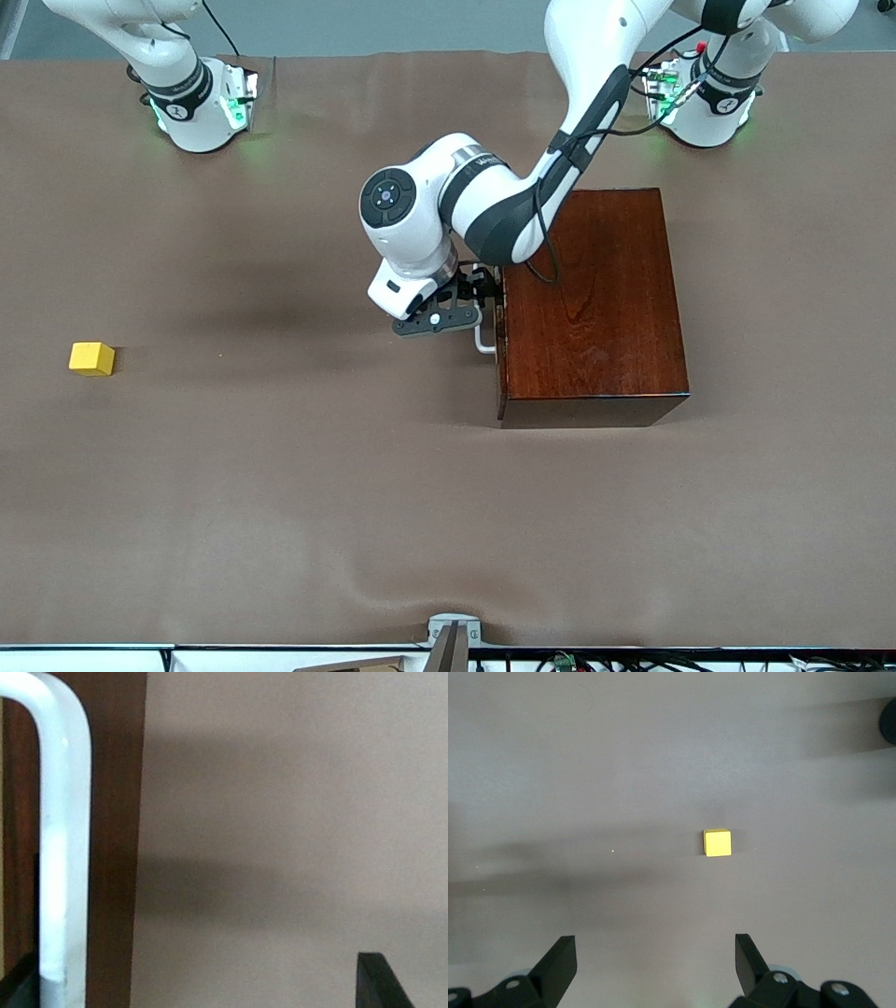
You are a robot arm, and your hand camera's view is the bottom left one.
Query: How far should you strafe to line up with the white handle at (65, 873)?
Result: Left: 1.3 inches.
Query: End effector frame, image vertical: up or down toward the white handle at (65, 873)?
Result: Up.
